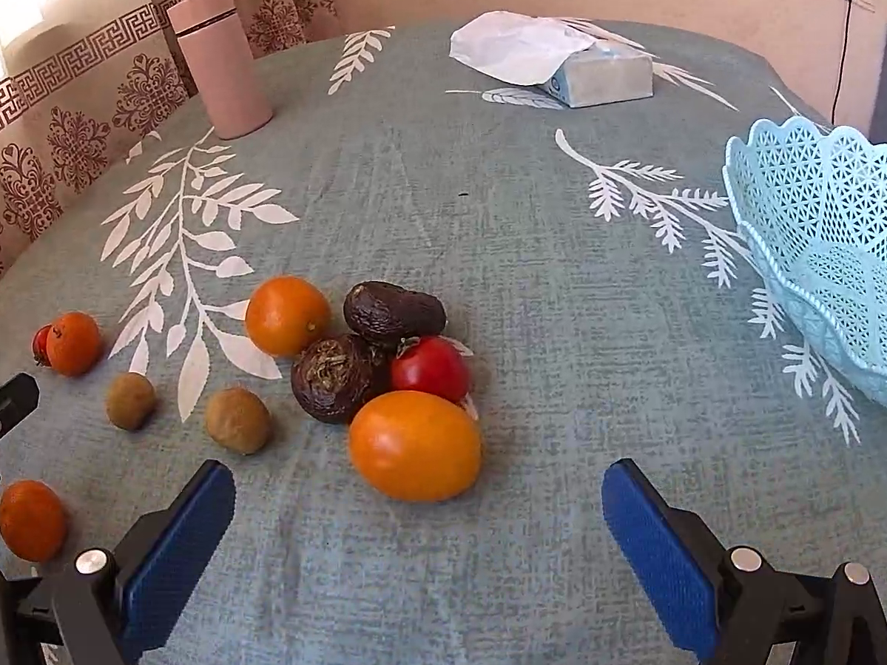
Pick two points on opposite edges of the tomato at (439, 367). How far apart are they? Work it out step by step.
Actual span ≈ 2.9 cm
Edges: (394, 356), (471, 375)
Span in the image = √((471 − 394)² + (375 − 356)²) = 79 px
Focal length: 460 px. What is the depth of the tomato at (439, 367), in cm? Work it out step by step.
Distance = focal length × actual span ÷ span in the image = 460 × 2.9 ÷ 79 = 16.9 cm
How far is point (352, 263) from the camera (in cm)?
24.1
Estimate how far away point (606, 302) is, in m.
0.194
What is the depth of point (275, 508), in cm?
15.6
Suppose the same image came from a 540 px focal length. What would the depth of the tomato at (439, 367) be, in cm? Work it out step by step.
Distance = focal length × actual span ÷ span in the image = 540 × 2.9 ÷ 79 = 19.8 cm
